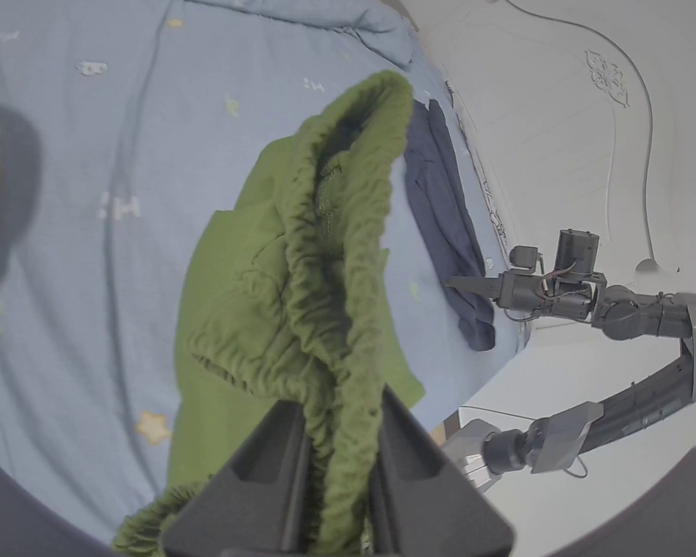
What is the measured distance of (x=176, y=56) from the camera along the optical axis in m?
0.28

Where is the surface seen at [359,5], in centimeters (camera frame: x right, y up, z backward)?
(4.5, 79.0, -52.2)

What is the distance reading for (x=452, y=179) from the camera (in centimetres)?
66.1

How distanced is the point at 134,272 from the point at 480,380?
681 mm

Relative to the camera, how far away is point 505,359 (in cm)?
66.5

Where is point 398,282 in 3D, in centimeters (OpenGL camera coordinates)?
(9.0, -0.7, -46.6)

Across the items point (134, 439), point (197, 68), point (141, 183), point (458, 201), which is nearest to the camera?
point (134, 439)

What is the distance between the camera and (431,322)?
1.639 ft

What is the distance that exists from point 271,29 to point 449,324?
29.94 inches

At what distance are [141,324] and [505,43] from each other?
1311 millimetres

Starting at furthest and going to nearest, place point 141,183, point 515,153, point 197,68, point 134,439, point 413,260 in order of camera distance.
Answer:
point 515,153 → point 413,260 → point 197,68 → point 141,183 → point 134,439

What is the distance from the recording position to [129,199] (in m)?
0.23

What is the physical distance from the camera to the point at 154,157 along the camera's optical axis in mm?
256

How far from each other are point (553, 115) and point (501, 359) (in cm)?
77.7

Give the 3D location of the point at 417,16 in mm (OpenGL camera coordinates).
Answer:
(405, 1402, -983)

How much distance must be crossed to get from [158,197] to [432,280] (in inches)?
19.44

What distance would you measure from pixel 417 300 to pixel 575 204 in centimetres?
63.7

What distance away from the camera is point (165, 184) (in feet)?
0.86

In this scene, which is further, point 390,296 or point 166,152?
point 390,296

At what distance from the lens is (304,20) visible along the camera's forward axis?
1.526 feet

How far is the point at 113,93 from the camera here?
221mm

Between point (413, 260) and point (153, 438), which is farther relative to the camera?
point (413, 260)
